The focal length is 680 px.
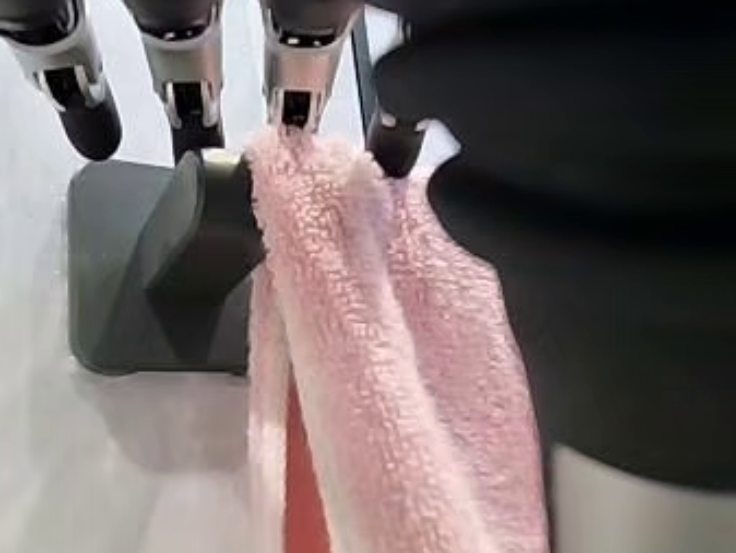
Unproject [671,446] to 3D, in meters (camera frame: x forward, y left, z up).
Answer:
(0.060, -0.024, -0.014)

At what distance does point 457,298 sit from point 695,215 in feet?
0.443

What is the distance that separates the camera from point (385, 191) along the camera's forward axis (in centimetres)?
17.6

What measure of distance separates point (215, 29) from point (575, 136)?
11.7 cm

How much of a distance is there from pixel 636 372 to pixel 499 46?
27mm

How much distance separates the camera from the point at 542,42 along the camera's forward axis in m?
0.051

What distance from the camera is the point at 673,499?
0.062 meters

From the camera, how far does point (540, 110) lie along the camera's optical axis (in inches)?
2.09

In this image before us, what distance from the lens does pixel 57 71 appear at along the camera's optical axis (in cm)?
13.7

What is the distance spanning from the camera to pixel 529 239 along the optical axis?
58mm

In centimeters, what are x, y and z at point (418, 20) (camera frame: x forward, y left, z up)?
(6.0, -0.4, 2.2)

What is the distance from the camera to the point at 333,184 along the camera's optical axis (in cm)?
16.7

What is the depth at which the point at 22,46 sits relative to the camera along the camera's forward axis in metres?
0.126

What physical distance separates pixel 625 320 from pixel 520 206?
12 mm

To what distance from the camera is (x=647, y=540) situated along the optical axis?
6.5cm

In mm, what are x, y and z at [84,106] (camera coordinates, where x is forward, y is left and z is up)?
(149, 64, 39)
